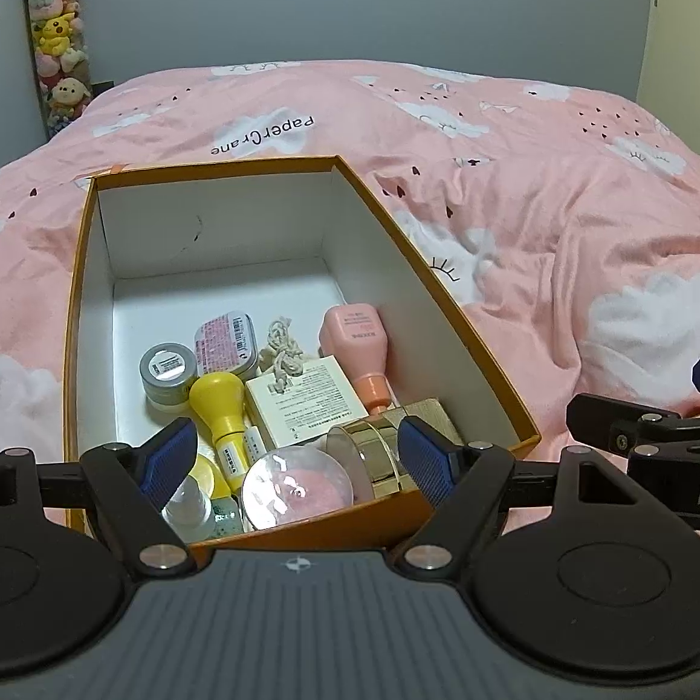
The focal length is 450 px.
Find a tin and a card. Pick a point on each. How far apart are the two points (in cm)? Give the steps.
Tin: at (226, 341), depth: about 33.2 cm
Card: at (304, 401), depth: about 30.0 cm
Gap in the image plane: about 6.9 cm
Depth gap = 33.2 - 30.0 = 3.2 cm
Distance = sqrt(gap in the image plane^2 + depth gap^2) = sqrt(6.9^2 + 3.2^2) = 7.6 cm
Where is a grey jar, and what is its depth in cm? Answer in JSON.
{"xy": [168, 371], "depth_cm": 30.1}
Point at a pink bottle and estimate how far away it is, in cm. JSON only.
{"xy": [359, 347], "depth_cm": 32.4}
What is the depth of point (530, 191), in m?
0.443
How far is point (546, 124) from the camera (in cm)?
85.7
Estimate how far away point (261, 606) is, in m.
0.048
